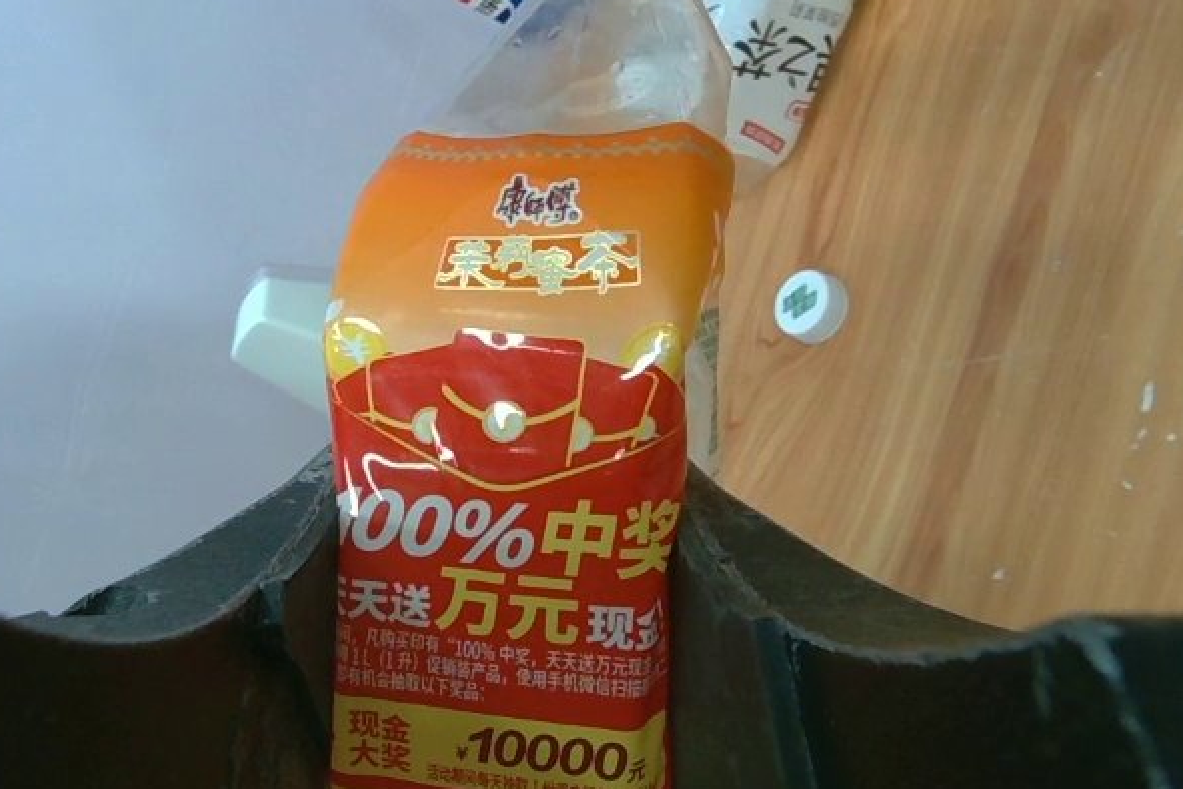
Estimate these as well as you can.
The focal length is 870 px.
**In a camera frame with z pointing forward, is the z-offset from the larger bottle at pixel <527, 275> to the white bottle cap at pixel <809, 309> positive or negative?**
positive

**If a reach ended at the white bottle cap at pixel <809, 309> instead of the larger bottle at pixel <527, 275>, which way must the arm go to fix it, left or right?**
left

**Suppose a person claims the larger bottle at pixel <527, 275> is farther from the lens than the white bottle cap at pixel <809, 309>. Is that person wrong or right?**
wrong

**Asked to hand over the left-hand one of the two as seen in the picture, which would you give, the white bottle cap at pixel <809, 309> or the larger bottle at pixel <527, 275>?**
the larger bottle

